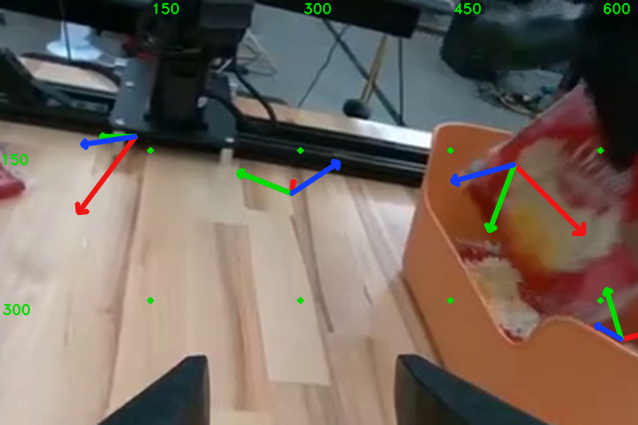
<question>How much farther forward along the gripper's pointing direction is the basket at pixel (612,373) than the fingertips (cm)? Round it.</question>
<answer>13 cm along the approach axis.</answer>
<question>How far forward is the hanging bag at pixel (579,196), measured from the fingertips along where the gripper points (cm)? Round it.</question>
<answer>About 28 cm along the axis.</answer>
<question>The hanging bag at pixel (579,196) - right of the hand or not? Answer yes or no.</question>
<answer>yes</answer>
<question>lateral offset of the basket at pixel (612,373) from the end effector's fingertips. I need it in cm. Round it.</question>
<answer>15 cm right, more or less.</answer>
